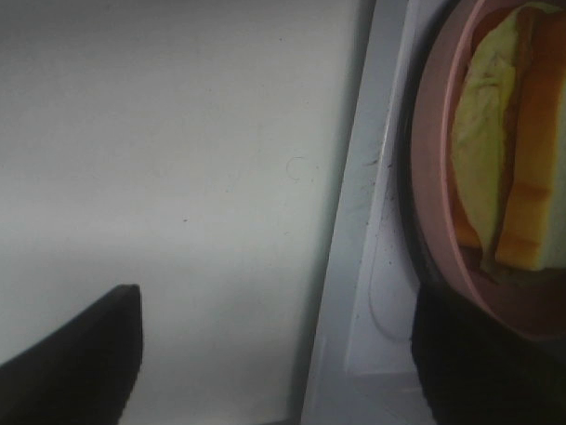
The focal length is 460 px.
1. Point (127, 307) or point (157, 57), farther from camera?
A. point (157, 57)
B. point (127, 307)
A
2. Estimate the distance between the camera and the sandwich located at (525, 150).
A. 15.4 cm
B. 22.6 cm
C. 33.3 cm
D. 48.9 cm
B
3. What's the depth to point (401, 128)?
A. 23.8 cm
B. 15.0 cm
A
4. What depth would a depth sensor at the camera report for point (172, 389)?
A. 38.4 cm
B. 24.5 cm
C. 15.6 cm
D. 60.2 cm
B
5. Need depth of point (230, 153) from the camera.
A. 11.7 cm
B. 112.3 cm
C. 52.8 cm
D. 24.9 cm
D
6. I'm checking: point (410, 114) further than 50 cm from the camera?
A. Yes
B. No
B
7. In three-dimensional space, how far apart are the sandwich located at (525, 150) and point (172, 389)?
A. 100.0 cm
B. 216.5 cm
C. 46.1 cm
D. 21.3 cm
D
